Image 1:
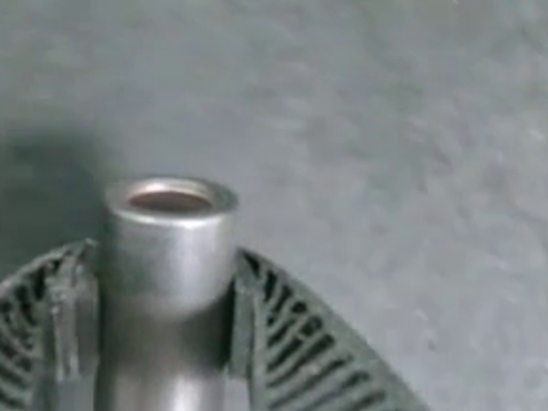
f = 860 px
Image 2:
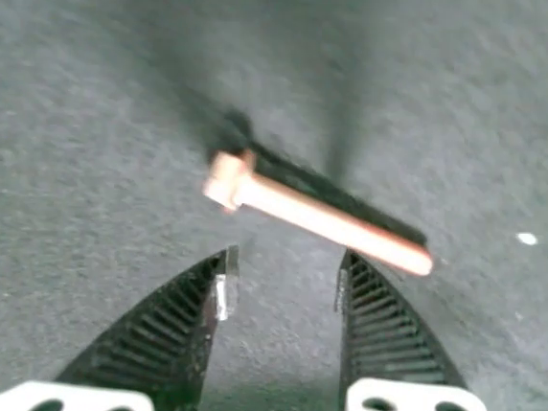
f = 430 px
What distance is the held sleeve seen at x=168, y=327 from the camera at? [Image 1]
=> 11.7 centimeters
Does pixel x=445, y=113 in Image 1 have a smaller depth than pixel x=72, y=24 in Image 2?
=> no
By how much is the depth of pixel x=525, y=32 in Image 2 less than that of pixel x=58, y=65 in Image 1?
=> 3.8 centimeters
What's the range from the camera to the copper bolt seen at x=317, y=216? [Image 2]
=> 14.0 centimeters
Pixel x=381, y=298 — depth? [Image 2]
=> 10.8 centimeters
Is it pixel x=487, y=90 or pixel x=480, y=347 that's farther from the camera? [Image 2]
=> pixel x=480, y=347
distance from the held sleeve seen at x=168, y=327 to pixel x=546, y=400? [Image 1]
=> 8.4 centimeters
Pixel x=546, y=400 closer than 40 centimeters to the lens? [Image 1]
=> yes
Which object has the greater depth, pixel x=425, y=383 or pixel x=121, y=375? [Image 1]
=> pixel x=425, y=383
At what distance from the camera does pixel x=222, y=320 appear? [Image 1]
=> 12.2 centimeters
